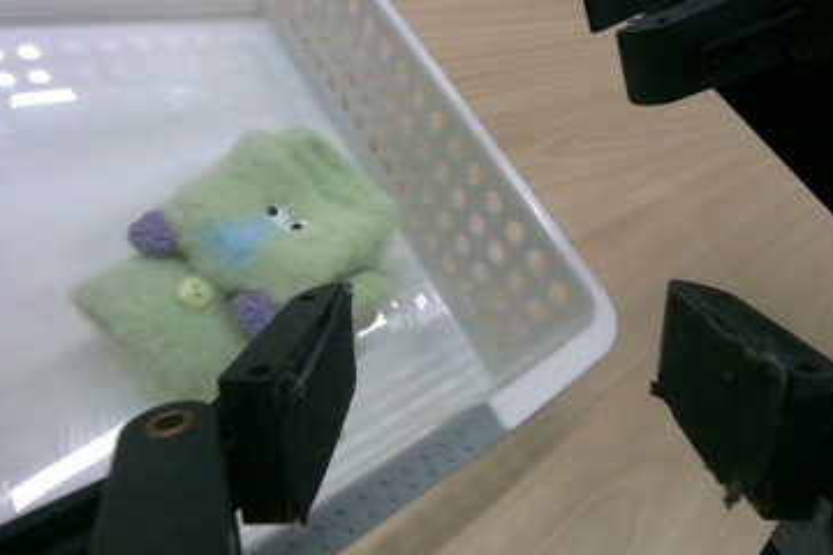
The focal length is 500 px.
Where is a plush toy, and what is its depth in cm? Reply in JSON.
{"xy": [274, 227], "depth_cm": 18.9}
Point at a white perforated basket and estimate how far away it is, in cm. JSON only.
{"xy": [128, 84], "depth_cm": 24.9}
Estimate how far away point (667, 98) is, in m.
0.14
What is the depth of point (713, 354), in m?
0.08
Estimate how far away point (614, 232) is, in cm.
33.3
